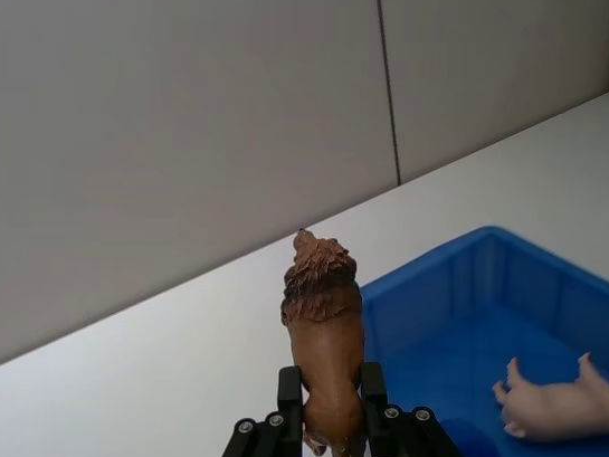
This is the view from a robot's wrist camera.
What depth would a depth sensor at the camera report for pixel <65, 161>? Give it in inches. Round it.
16 in
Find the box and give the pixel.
<449, 266>
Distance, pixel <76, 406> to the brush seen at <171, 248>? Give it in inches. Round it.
I don't see a brush.
